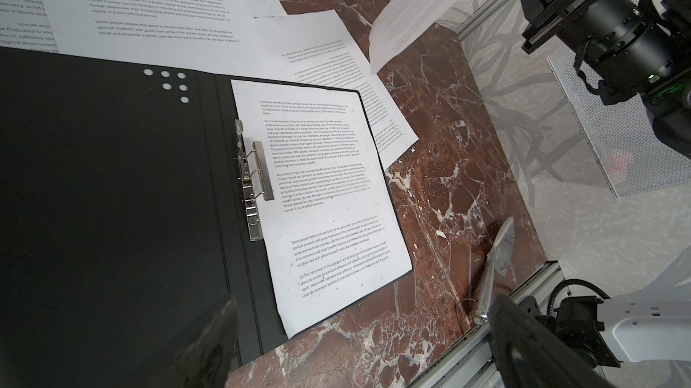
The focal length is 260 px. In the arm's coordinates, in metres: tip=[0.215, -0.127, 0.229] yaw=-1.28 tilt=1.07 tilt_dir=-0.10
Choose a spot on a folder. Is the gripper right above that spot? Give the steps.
Folder: at (99, 173)
Going straight down, the gripper lands at: (235, 309)
Error right in the picture ≈ -0.134 m
Error up in the picture ≈ 0.102 m
Picture right, in the arm's axes = (cos(yaw), sin(yaw)) = (cos(-1.28), sin(-1.28)) = (0.287, -0.958)
Picture up, in the arm's axes = (-sin(yaw), cos(yaw)) = (0.958, 0.287)
Move = error right × picture right + error up × picture up = -0.134 × (0.287, -0.958) + 0.102 × (0.958, 0.287) = (0.059, 0.158) m
New position = tip + move = (0.215, -0.127) + (0.059, 0.158) = (0.274, 0.031) m
Distance to move = √(0.059² + 0.158²) = 0.169 m
Lined up (within 0.02 m)? 0.169 ≥ 0.02, so no
